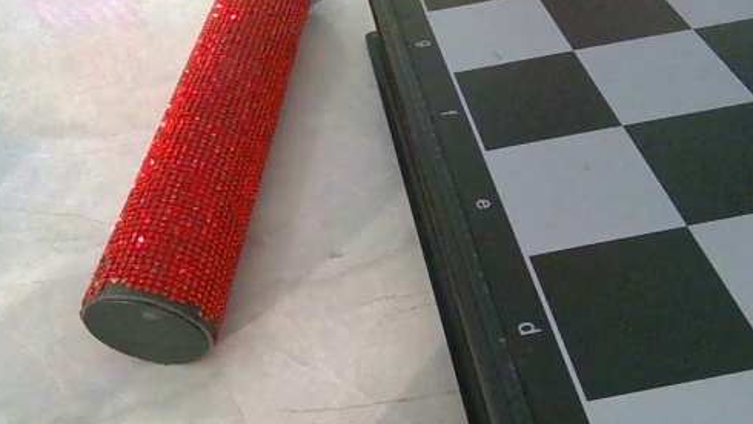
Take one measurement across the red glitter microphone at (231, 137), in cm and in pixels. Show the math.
Actual size ≈ 3.8 cm
Endpoints: (164, 115), (269, 150)
Size in pixels = √((269 − 164)² + (150 − 115)²) = 111 px
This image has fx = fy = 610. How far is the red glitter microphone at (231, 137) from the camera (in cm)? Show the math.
Distance = focal length × actual size / size in pixels = 610 × 3.8 / 111 = 20.9 cm
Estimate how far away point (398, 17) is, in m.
0.220
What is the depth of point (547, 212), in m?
0.156
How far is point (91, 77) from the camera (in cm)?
29.7
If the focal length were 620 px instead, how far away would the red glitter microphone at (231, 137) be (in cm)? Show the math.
Distance = focal length × actual size / size in pixels = 620 × 3.8 / 111 = 21.2 cm
